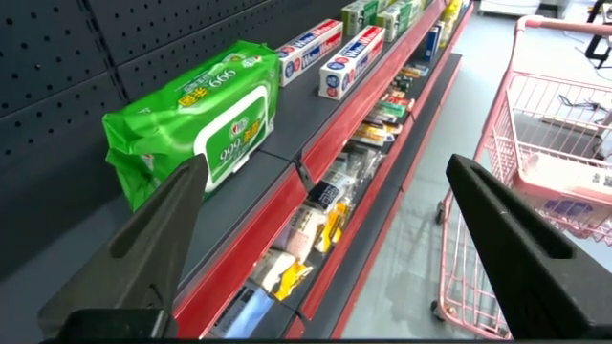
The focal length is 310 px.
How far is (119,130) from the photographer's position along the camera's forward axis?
25.3cm

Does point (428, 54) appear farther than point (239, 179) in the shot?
Yes

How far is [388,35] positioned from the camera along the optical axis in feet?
2.043

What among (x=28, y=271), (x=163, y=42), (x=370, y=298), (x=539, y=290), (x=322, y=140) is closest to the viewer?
(x=539, y=290)

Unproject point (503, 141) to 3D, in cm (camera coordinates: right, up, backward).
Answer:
(52.1, 9.6, -82.6)

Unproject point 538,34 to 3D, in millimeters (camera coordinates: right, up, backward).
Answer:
(2188, 1354, -2936)

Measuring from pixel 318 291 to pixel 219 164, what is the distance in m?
0.506

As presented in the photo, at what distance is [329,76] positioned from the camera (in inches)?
17.77

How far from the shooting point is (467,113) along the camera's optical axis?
2044 mm

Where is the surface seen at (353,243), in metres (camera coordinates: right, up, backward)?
(0.181, -0.250, -1.211)

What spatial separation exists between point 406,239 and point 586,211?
0.778m

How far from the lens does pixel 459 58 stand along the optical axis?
213.9cm

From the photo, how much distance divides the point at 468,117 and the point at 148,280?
226.3 centimetres

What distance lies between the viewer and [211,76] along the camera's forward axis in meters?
0.314

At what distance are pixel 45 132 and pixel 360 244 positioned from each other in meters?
1.014

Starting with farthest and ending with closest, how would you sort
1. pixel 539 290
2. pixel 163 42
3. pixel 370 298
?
pixel 370 298, pixel 163 42, pixel 539 290

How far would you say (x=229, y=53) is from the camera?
35.5cm

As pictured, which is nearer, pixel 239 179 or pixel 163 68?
pixel 239 179

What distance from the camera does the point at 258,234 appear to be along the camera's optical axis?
319 mm

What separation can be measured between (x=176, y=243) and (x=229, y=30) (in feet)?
2.202

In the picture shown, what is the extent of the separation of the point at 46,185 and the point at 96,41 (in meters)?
0.226

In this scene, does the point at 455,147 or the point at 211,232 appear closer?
the point at 211,232

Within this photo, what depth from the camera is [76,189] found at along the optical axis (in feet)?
1.156
